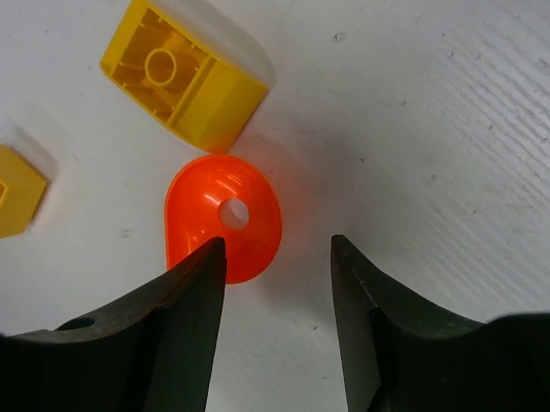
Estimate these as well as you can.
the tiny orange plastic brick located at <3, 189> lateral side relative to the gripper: Left
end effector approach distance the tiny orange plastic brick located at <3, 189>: 0.036 m
